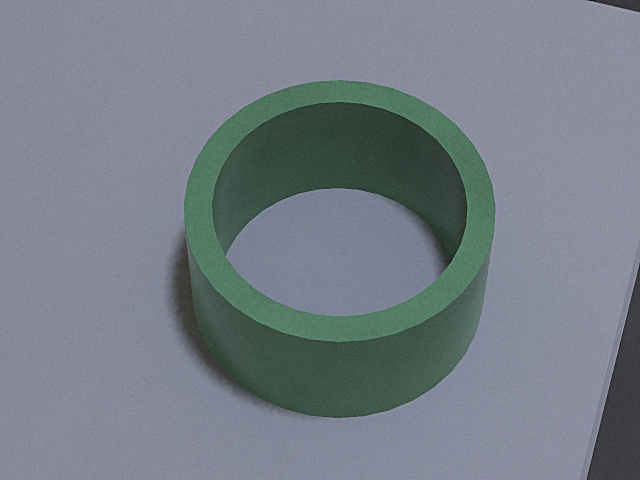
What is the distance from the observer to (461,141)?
58.0 centimetres

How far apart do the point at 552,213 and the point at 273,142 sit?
0.097m

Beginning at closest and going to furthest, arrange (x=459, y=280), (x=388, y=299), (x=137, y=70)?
(x=459, y=280) < (x=388, y=299) < (x=137, y=70)

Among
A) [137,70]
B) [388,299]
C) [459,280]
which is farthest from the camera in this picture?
[137,70]

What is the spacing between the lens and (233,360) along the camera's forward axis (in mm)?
579

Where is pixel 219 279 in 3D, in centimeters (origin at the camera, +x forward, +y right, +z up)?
(55.3, -2.9, -1.1)

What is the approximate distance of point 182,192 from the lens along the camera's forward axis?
2.057 ft

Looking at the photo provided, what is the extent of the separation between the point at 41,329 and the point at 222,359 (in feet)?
0.195

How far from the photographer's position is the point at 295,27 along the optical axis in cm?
66.4

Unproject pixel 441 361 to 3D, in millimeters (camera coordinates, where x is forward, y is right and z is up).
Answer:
(578, 37, -37)

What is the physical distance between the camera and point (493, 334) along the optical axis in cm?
59.9

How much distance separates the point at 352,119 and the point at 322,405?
0.090m

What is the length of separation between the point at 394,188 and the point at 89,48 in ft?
0.398

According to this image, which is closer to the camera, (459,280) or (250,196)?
(459,280)

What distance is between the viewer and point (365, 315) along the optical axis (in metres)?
0.547

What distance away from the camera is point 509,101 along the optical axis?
64.7 cm

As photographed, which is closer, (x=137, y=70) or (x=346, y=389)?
(x=346, y=389)

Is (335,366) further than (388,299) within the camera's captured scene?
No

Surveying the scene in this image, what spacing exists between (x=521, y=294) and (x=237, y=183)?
0.319ft

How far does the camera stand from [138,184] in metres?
0.629

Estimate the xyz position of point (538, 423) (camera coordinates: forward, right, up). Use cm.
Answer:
(58.2, 6.7, -5.6)

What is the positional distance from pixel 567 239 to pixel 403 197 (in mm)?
55

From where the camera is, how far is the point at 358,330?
54.5 cm
